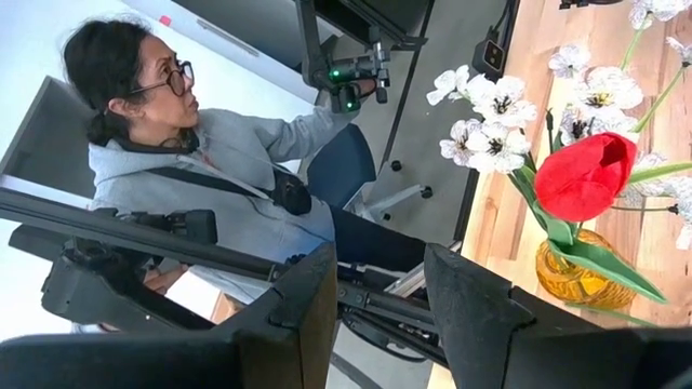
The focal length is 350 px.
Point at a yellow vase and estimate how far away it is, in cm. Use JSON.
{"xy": [577, 285], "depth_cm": 32.0}
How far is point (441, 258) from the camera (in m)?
0.091
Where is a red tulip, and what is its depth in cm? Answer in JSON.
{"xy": [582, 174], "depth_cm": 12.9}
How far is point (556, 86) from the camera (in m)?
0.505
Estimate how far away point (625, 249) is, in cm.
36.7
